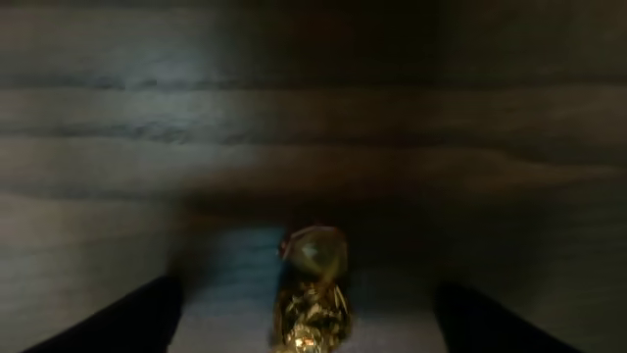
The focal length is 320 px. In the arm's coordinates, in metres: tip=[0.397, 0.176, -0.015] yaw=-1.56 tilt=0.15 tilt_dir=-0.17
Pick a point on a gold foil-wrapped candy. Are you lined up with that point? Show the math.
Gold foil-wrapped candy: at (312, 314)
Where the gripper would land: (312, 278)
Error right in the picture ~ 0.000 m
Error up in the picture ~ -0.001 m
Picture right, in the arm's axes = (cos(yaw), sin(yaw)) = (cos(-1.56), sin(-1.56)) = (0.011, -1.000)
Picture up, in the arm's axes = (-sin(yaw), cos(yaw)) = (1.000, 0.011)
Move = error right * picture right + error up * picture up = 0.000 * (0.011, -1.000) + (-0.001) * (1.000, 0.011) = (-0.001, 0.000) m
New position = tip + move = (0.397, 0.176) + (-0.001, 0.000) = (0.396, 0.176) m
Distance to move = sqrt((-0.001)**2 + 0.000**2) = 0.001 m
Lined up (within 0.02 m)? 0.001 < 0.02, so yes
